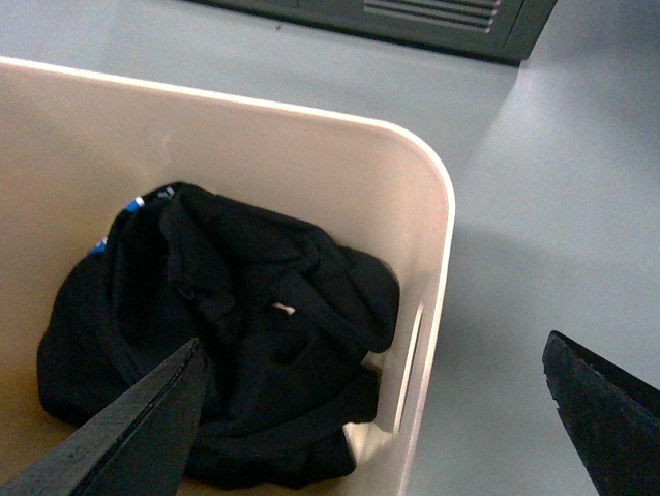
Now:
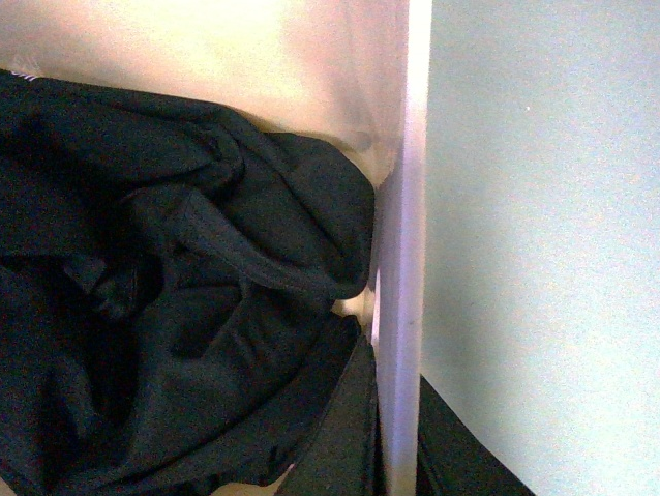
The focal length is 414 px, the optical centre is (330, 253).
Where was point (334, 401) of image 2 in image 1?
on the gripper
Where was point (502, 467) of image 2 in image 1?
on the gripper
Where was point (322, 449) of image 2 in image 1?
on the gripper
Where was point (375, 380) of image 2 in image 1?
on the gripper
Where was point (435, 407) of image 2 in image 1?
on the gripper
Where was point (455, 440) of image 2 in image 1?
on the gripper
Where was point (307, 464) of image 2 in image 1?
on the gripper
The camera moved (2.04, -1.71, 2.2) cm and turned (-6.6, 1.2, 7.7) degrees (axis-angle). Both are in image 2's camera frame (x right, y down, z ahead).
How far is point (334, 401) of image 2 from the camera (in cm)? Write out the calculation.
In image 1: it moves with the camera, so can't triangulate
Estimated depth: about 7.6 cm
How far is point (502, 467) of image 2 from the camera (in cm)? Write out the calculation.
In image 1: it moves with the camera, so can't triangulate
Estimated depth: about 6.2 cm
